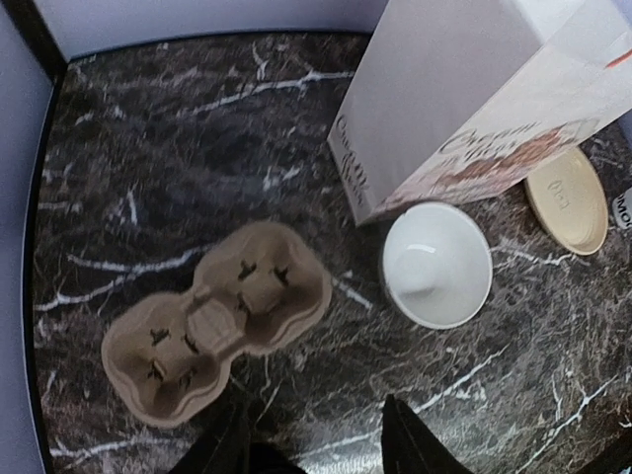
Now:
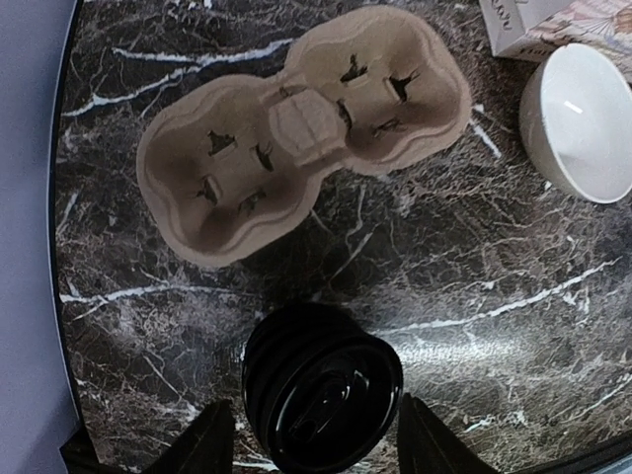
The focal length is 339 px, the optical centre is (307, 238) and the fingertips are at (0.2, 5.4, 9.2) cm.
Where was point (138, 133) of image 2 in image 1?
[97, 328]
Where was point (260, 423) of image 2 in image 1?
out of view
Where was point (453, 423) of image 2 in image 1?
out of view
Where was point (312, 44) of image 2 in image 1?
[210, 264]
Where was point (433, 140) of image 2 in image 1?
[304, 321]
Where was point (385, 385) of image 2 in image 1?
out of view
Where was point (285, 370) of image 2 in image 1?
out of view
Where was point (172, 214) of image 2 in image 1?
[133, 393]
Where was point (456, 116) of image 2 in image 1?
[320, 297]
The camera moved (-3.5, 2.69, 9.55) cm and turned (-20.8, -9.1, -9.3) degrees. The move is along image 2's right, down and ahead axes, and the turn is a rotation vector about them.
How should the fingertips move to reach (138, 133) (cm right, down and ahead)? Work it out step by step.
Same point in image 1: (97, 328)
Lens distortion: too large to triangulate
Depth by eye ≈ 23.1 cm
Right of the camera ≈ -13.0 cm
Down from the camera ≈ -8.1 cm
Offset = (right, down, depth) - fingertips = (-13.0, -8.1, 23.1) - (0.2, 5.4, 9.2) = (-13.2, -13.5, 13.9) cm
Is that point where the fingertips would close? no
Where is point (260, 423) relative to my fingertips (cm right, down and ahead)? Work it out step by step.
Same point in image 1: out of view, so can't triangulate
Depth by eye ≈ 15.1 cm
Right of the camera ≈ -2.4 cm
Down from the camera ≈ 9.2 cm
Offset = (right, down, depth) - fingertips = (-2.4, 9.2, 15.1) - (0.2, 5.4, 9.2) = (-2.6, 3.8, 5.9) cm
Is that point where the fingertips would close? no
